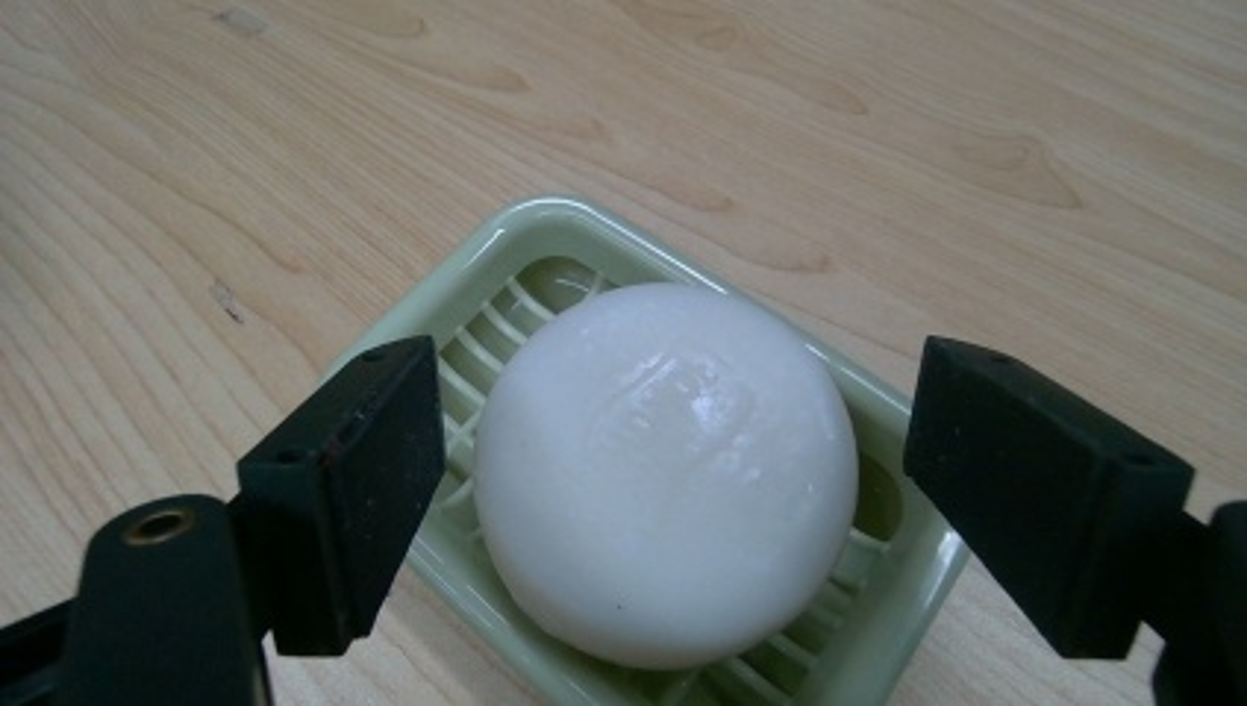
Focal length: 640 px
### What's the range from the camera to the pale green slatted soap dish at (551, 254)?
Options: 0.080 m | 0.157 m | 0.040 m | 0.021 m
0.157 m

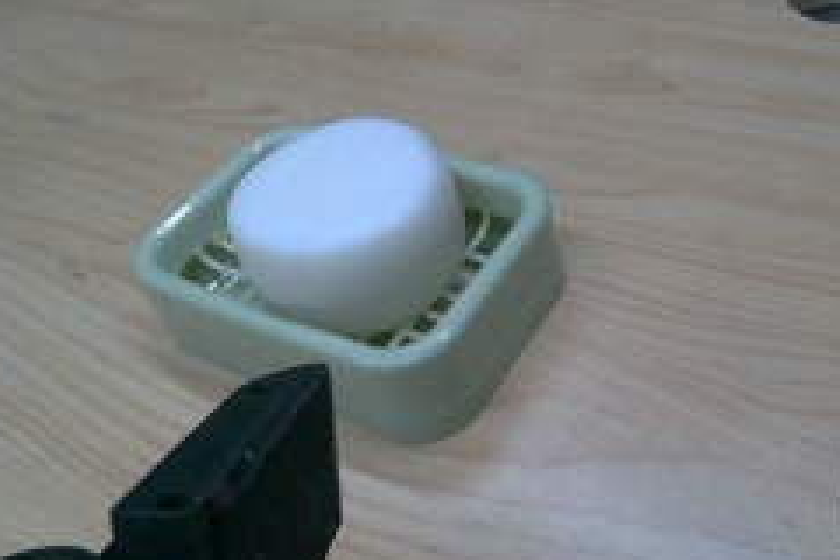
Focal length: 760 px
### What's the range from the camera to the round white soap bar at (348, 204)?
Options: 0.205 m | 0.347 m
0.205 m

